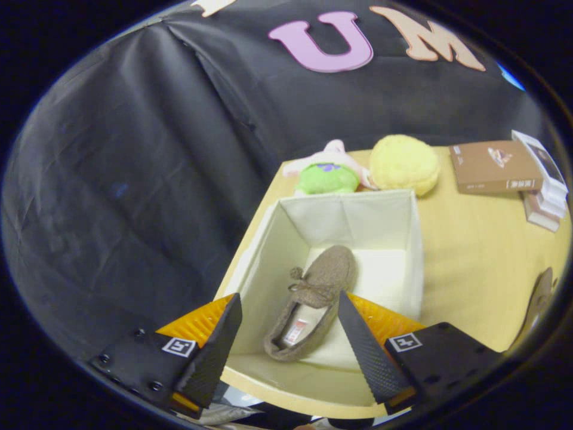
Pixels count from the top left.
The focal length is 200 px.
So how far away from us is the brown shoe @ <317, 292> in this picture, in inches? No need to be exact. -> 10
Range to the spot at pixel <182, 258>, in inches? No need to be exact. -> 25
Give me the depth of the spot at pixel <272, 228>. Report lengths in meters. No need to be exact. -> 0.29
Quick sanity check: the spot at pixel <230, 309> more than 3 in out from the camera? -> yep
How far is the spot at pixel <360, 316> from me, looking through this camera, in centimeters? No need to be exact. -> 10
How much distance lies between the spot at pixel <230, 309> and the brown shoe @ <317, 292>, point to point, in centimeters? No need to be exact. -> 17
